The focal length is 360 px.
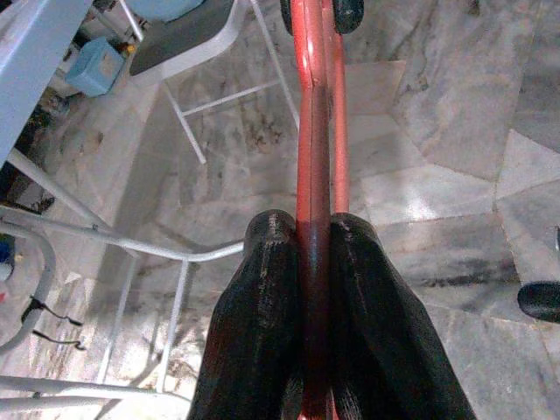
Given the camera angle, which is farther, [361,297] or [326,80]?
[326,80]

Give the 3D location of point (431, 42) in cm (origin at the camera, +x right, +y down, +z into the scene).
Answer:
(45.9, -52.3, 109.1)

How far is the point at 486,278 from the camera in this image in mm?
731

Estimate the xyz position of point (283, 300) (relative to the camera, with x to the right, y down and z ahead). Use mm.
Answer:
(0, 16, 62)

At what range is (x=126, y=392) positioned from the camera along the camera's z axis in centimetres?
74.0

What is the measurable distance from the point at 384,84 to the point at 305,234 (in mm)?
1134

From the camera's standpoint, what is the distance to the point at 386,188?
929 mm

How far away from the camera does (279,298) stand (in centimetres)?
6.2

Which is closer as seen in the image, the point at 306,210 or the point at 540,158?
the point at 306,210

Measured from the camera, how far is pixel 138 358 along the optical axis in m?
1.035

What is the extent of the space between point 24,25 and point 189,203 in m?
0.860

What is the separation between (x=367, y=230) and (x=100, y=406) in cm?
122.7

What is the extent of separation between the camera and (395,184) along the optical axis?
923 mm

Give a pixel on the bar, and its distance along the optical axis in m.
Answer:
(312, 130), 0.090 m

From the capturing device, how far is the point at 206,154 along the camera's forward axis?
1304mm

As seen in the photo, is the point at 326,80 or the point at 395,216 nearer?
the point at 326,80

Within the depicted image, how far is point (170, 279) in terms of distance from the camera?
111.7 cm

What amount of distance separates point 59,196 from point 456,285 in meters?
0.841
